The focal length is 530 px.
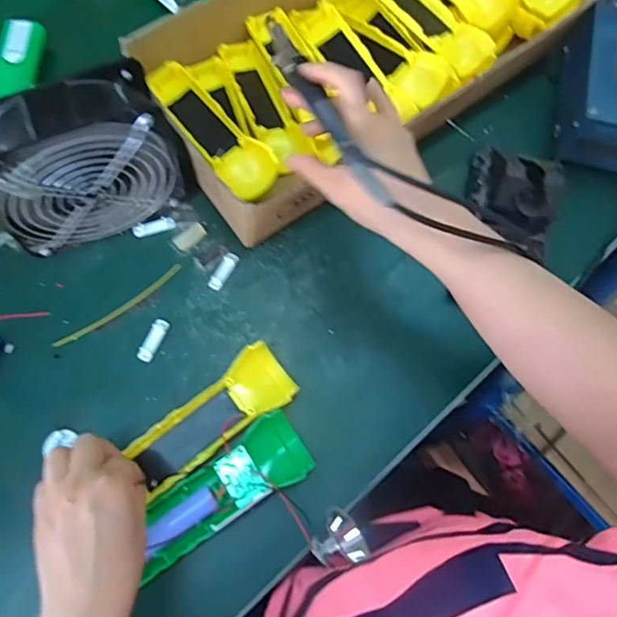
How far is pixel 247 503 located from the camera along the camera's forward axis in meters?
0.402

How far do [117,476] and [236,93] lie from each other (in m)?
0.366

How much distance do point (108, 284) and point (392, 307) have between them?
0.842 ft

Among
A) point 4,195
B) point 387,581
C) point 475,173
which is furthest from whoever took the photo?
point 475,173

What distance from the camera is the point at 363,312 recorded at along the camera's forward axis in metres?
0.484

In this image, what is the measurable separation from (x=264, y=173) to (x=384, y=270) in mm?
143

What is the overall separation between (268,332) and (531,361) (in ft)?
0.683

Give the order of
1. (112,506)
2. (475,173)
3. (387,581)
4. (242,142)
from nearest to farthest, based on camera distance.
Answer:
(387,581) → (112,506) → (242,142) → (475,173)

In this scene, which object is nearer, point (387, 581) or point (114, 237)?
point (387, 581)

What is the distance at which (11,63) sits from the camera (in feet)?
1.698

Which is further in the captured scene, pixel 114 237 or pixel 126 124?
pixel 114 237

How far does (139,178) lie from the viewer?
42.0cm

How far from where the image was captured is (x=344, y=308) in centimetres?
48.3

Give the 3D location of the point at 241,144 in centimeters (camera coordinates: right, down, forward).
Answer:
(-5.9, -14.5, 45.0)

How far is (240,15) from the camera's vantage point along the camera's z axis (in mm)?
531

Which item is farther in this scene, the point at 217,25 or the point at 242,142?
the point at 217,25

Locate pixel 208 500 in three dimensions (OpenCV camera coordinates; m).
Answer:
(-0.074, 0.137, 0.396)

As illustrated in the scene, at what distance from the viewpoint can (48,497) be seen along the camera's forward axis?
347 mm

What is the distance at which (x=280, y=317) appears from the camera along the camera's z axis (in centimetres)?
47.2

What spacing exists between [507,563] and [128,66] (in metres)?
0.397

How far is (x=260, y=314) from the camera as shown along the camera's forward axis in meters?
0.472

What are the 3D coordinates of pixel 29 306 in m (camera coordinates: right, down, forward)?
(-0.249, -0.003, 0.457)

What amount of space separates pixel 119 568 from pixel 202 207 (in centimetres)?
30.2
